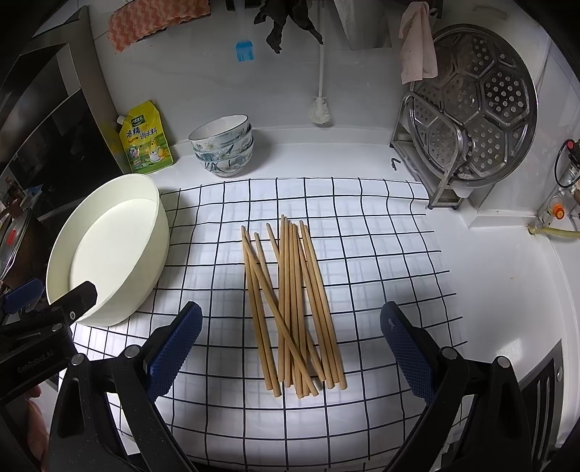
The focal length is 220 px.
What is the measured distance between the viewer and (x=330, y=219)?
1.173 ft

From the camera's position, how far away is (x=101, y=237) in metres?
0.323

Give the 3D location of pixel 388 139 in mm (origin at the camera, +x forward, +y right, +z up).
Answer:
(478, 243, 271)

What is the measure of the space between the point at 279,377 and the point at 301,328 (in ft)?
0.219

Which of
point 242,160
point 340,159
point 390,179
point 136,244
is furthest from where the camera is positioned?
point 340,159

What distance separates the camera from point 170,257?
0.323 meters

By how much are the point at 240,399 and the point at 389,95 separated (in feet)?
2.034

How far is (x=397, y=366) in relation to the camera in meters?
0.229

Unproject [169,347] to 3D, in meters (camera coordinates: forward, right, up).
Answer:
(0.073, -0.048, -0.039)

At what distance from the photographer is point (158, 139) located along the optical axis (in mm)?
414

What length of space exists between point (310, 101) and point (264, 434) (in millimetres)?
580

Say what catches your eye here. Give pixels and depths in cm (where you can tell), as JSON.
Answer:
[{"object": "steamer plate", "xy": [471, 105]}, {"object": "white checked cloth", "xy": [381, 253], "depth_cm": 31.9}]

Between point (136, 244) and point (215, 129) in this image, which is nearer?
point (136, 244)

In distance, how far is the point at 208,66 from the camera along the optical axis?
319mm

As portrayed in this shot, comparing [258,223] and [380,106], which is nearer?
[258,223]

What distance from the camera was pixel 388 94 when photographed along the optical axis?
0.382 meters

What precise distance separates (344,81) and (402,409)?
57.6 cm

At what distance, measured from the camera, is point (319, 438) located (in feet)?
0.610
